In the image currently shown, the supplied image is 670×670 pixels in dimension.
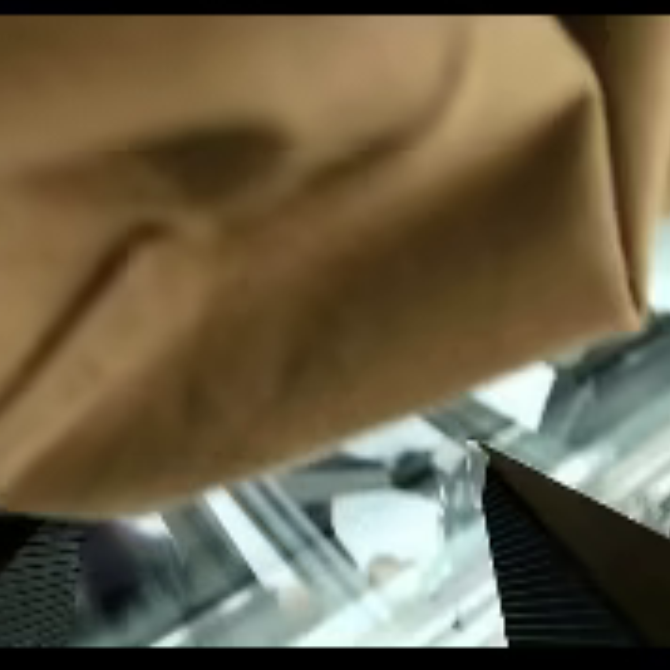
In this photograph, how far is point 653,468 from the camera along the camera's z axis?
1.890 ft

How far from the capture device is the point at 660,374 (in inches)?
18.73

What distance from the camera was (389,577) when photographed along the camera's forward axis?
391 millimetres

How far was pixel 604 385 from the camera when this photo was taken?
0.436m

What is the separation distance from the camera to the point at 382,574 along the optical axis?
0.382 metres

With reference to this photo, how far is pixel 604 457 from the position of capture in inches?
19.36

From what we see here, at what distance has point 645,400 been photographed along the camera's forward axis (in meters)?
0.477
